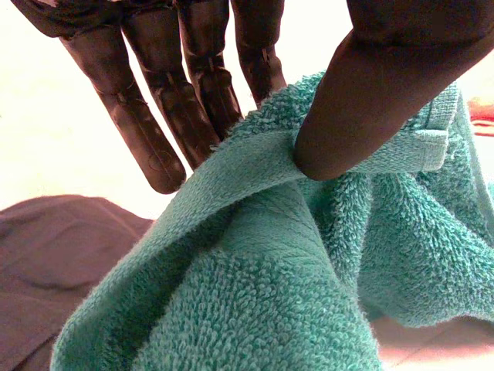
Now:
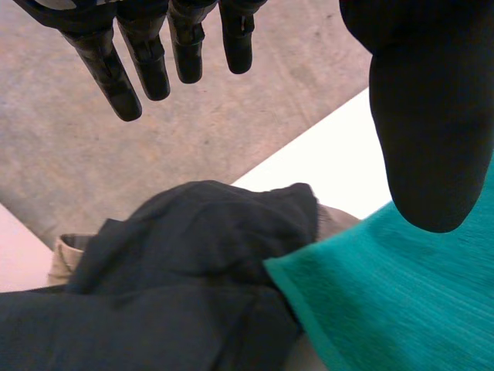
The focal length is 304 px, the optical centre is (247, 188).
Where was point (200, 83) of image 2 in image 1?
hidden
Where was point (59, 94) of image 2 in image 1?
out of view
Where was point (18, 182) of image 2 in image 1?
out of view
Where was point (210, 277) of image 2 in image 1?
[54, 291]
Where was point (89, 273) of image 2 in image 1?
out of view
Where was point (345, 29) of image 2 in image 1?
hidden
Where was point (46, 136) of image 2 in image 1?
out of view
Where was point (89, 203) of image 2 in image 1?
out of view
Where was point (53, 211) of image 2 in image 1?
out of view
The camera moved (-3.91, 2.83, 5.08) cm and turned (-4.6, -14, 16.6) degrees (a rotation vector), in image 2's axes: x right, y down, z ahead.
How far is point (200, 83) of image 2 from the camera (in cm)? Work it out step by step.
In image 1: hidden, so can't triangulate
Depth ≈ 57.1 cm
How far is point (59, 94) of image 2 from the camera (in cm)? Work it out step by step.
In image 1: out of view, so can't triangulate
Depth ≈ 51.8 cm
